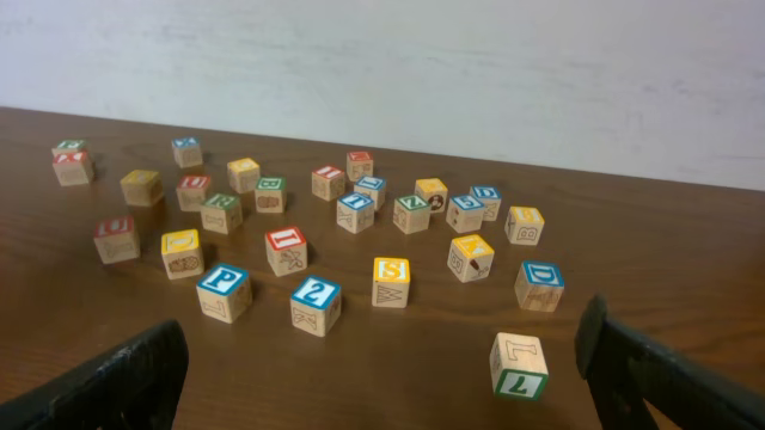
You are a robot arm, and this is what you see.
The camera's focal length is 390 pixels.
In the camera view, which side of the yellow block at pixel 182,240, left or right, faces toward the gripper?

right

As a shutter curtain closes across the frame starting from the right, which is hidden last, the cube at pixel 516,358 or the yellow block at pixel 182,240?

the yellow block

